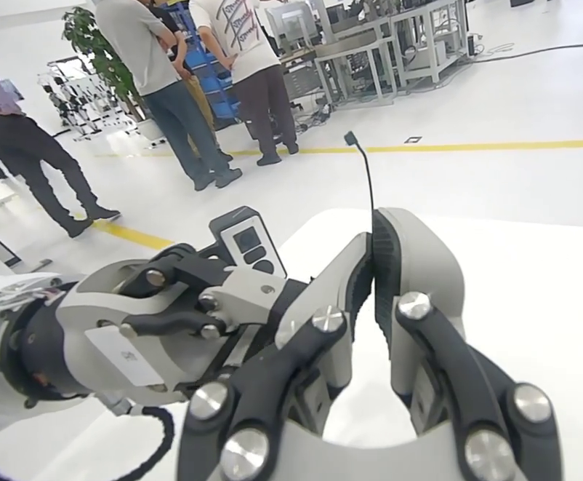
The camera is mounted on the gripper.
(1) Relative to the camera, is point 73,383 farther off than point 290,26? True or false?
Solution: false
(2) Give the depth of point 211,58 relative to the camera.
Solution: 4.84 m
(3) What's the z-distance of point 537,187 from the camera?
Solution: 1.45 m
